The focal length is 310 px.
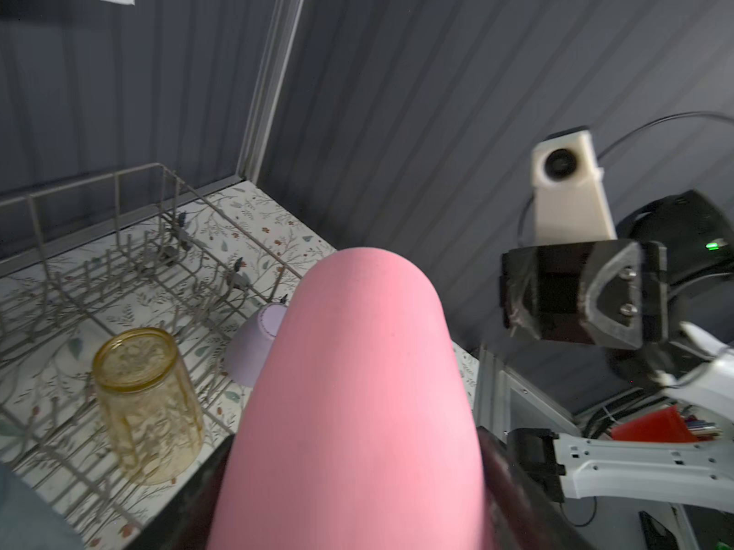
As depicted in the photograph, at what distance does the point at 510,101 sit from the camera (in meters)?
0.532

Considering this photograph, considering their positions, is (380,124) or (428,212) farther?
(428,212)

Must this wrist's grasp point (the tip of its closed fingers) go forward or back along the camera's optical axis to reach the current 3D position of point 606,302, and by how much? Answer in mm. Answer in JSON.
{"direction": "forward", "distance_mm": 114}

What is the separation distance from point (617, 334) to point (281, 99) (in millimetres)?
719

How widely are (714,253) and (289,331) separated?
32.9 centimetres

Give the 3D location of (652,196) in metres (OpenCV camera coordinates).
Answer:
(0.466, -0.121, 0.522)

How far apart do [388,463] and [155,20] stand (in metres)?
0.578

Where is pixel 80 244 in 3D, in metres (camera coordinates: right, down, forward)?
(-0.444, -0.043, 0.458)

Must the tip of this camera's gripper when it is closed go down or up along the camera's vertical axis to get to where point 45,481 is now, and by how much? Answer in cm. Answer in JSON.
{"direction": "down", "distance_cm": 14.3}

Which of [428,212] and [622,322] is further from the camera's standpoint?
[428,212]

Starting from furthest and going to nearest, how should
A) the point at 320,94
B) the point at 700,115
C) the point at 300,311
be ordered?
the point at 320,94 > the point at 700,115 > the point at 300,311

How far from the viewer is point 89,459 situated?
32.1cm

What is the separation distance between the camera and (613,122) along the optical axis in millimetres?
497

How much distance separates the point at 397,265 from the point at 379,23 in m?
0.598

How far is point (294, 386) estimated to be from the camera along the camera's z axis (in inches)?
3.01

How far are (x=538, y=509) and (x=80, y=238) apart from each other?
0.634 metres

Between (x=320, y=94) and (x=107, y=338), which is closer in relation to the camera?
(x=107, y=338)

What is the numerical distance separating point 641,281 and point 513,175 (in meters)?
0.397

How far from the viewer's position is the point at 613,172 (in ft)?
1.726

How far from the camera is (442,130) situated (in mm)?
591

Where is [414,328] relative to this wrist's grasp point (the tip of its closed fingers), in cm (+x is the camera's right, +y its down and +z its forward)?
(1.9, -3.4, 0.3)

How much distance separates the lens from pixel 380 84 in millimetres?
594

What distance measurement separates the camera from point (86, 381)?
0.360 m

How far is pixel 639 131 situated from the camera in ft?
1.610

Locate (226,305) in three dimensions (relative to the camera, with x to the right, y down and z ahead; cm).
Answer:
(-24.0, 4.9, 51.8)

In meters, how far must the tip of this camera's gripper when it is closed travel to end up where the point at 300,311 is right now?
0.044

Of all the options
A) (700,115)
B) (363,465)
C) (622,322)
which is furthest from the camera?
(700,115)
